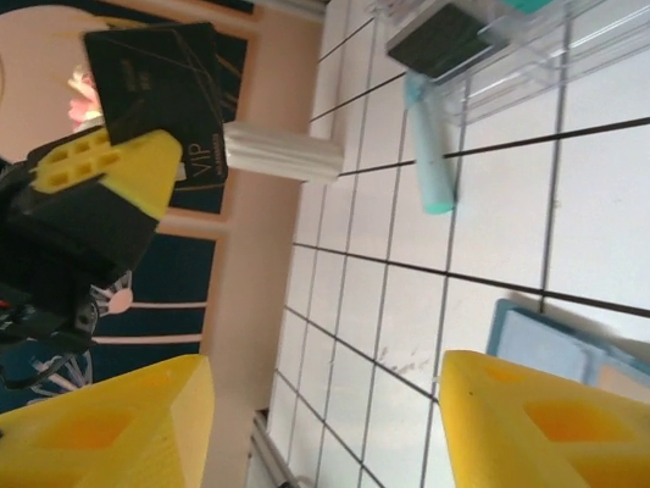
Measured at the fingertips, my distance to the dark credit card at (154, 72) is 16.5cm.
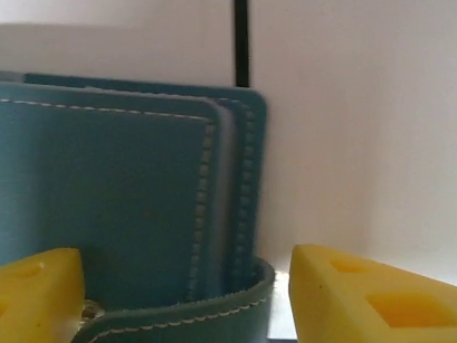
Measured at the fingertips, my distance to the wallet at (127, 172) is 2.4cm.
